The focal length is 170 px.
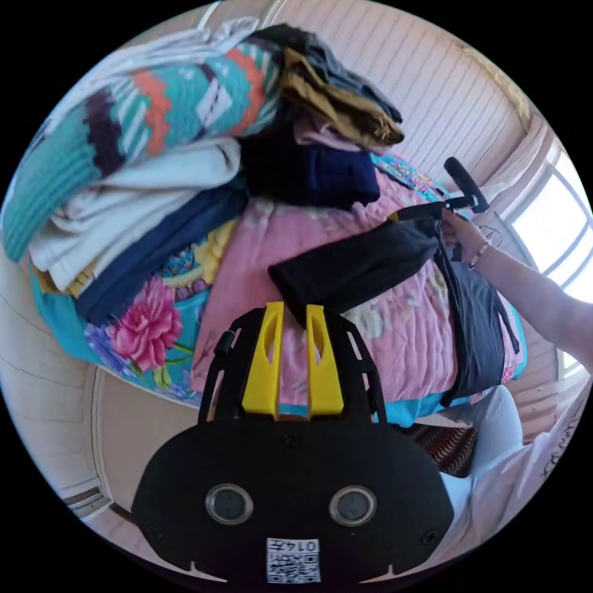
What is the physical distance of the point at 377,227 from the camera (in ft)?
1.670

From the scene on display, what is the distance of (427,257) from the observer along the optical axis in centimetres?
51.8

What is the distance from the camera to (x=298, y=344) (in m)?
0.295

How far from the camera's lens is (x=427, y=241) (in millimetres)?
559

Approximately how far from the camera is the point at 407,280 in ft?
1.503

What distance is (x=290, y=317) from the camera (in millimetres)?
298
